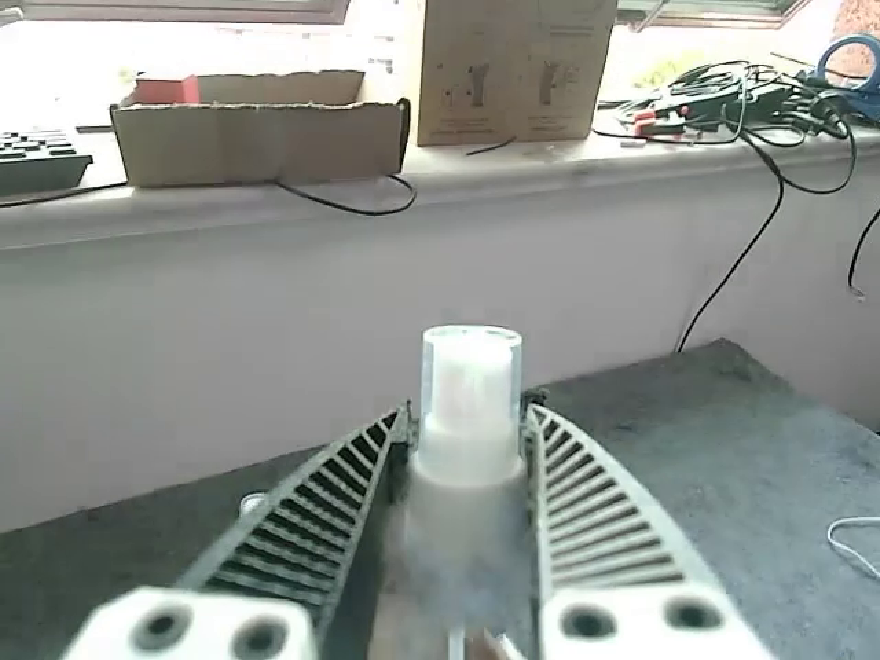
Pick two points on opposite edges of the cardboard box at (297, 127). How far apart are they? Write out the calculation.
True size ≈ 17.5 cm
Edge pixels: (117, 135), (408, 123)
Size in pixels = sqrt((408 - 117)^2 + (135 - 123)^2) = 291 px
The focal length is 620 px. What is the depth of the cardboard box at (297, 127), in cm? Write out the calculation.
Depth = focal length * true size / size in pixels = 620 * 17.5 / 291 = 37.3 cm
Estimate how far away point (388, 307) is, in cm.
54.0
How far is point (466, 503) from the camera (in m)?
0.120
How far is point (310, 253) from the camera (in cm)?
48.2
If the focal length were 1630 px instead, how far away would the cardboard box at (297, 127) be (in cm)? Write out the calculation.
Depth = focal length * true size / size in pixels = 1630 * 17.5 / 291 = 98.0 cm
